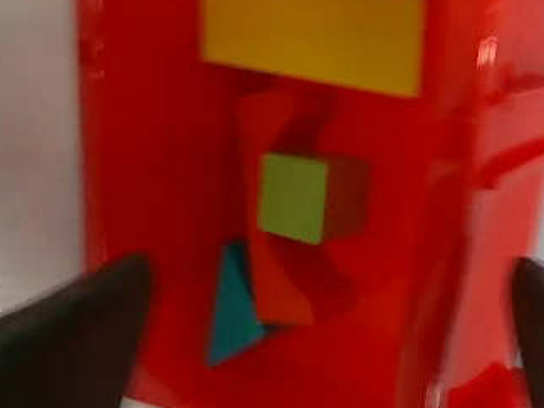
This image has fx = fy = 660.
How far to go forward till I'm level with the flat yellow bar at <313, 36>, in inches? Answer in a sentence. Measured along the approach axis, the fingertips are short of the flat yellow bar at <313, 36> by 1.2 inches.
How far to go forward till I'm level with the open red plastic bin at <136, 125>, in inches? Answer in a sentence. Measured along the approach axis, the fingertips are short of the open red plastic bin at <136, 125> by 1.9 inches.
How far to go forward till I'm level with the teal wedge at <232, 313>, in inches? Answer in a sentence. Measured along the approach axis, the fingertips are short of the teal wedge at <232, 313> by 1.0 inches.
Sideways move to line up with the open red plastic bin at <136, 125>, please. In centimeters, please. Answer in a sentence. The lateral move that lines the hand up with the open red plastic bin at <136, 125> is 5.5 centimeters left.
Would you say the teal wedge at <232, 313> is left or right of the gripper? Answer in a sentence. Aligning the TCP with the teal wedge at <232, 313> requires a shift to the left.
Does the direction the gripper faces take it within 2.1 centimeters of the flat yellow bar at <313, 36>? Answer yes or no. no
